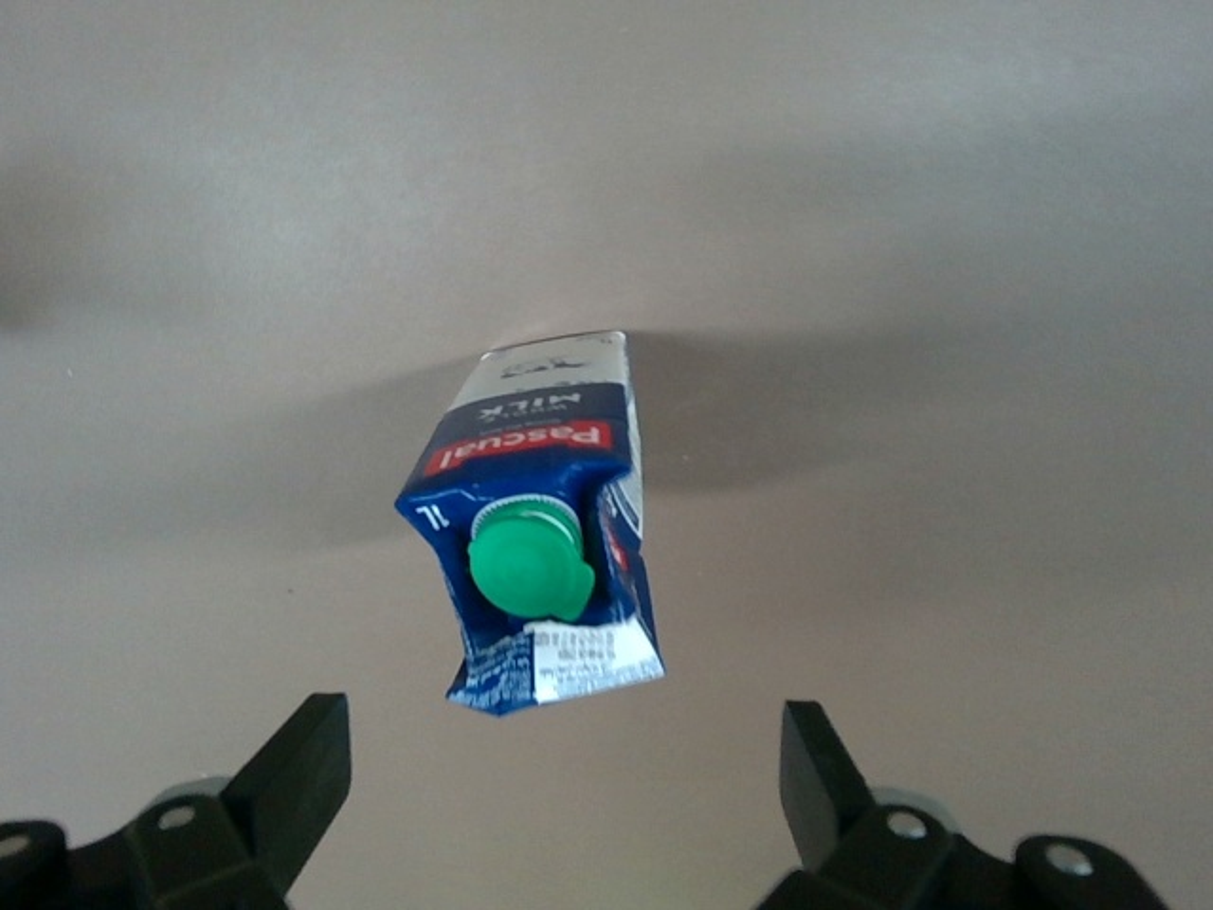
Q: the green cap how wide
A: roughly 0.030 m
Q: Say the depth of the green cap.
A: roughly 0.200 m
